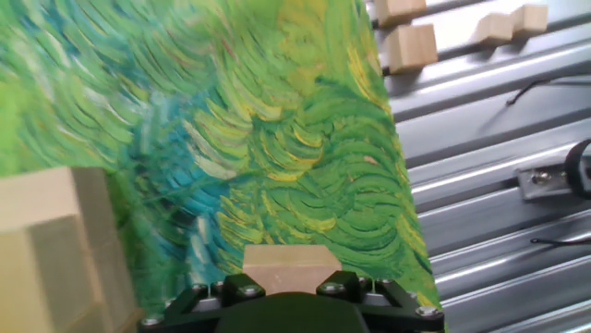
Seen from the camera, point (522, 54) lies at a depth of 417 millimetres.
